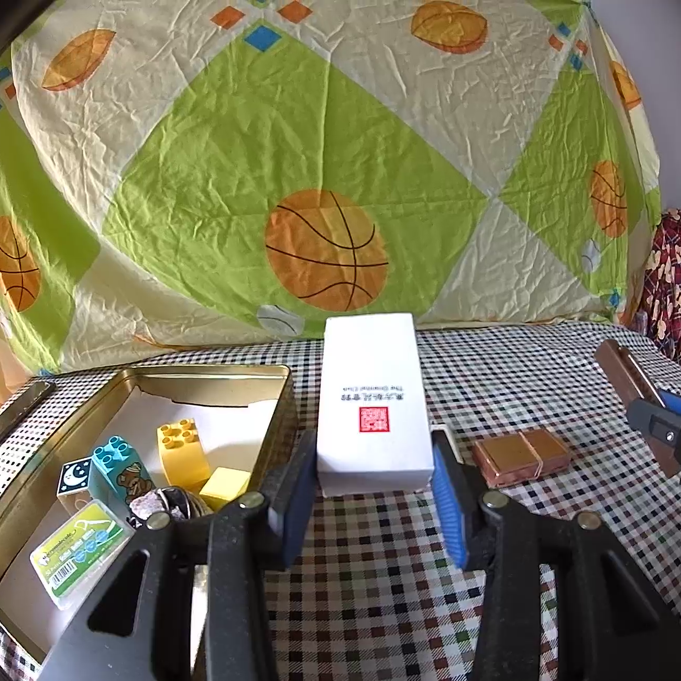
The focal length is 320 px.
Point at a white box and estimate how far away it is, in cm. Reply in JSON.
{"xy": [375, 443], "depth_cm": 10.7}
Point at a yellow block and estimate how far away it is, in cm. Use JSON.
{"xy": [186, 467], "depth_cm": 17.5}
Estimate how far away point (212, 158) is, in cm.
28.7
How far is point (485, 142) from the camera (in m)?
0.36
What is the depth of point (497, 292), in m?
0.47
